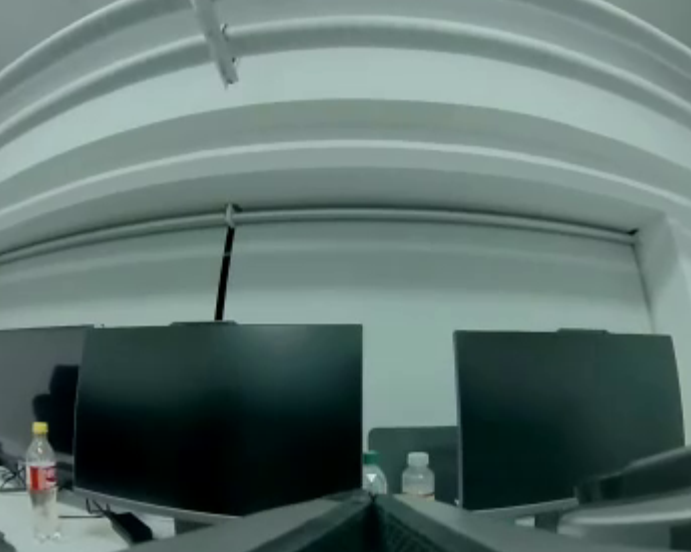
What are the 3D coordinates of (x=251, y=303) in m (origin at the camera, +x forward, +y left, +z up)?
(1.022, 0.323, -0.085)

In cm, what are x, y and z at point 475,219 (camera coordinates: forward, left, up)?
(109.5, -48.0, 22.9)

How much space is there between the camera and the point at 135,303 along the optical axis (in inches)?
41.75

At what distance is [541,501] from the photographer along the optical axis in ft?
1.11

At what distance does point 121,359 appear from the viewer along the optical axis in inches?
17.81

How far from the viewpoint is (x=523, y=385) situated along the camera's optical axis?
430mm

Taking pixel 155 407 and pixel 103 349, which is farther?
pixel 103 349

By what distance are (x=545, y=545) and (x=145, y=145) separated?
141.5 centimetres

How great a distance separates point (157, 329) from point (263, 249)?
0.66 m

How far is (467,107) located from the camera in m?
0.95

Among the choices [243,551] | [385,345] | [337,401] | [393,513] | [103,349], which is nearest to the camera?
[243,551]

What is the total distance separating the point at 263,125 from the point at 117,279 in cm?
82.2

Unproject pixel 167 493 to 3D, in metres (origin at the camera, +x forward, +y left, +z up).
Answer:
(0.356, 0.290, -0.319)

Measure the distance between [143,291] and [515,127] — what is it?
4.895ft

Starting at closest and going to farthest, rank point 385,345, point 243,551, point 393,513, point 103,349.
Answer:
1. point 243,551
2. point 393,513
3. point 103,349
4. point 385,345

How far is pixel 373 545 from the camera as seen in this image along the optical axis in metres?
0.08

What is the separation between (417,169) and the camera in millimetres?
970

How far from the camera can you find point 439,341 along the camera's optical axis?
93.8 cm

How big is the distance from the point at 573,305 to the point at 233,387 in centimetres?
118.2

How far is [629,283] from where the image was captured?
39.70 inches

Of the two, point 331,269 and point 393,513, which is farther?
point 331,269

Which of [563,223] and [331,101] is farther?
[563,223]

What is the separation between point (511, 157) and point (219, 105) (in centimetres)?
102.2
